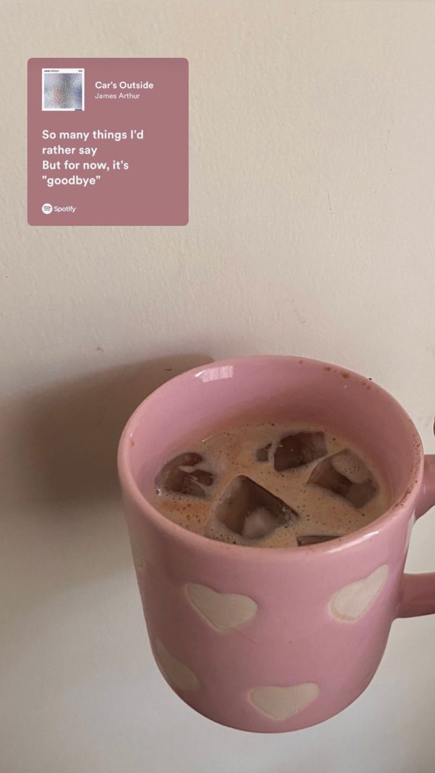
Q1. Between the white heart shape located at x=222, y=607 and the mug rim located at x=249, y=549, which object is physically bigger?
A1. the mug rim

Q2. How far should the jaws open to grab the ice cube located at x=247, y=513?
A2. 2.5 cm

Q3. If I'm looking through this camera, how far away is the mug rim located at x=249, y=549?
A3. 30.8 cm

